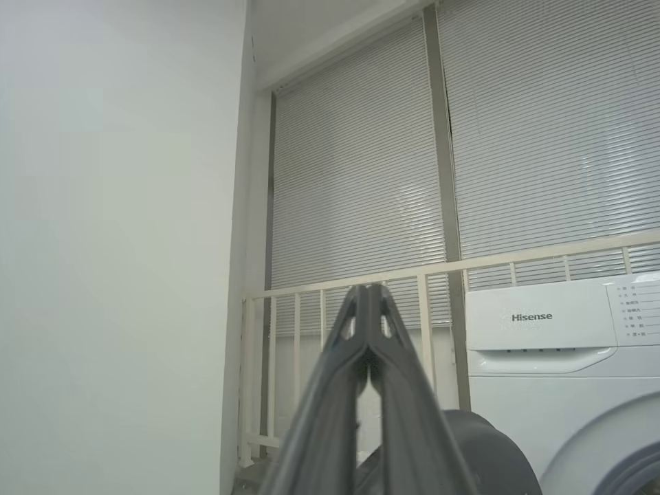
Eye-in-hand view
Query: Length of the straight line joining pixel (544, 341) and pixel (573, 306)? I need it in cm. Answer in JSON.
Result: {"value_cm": 6}
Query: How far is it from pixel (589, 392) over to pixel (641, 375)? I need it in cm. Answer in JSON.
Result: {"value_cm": 6}
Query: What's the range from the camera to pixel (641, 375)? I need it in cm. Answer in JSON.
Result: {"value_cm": 36}
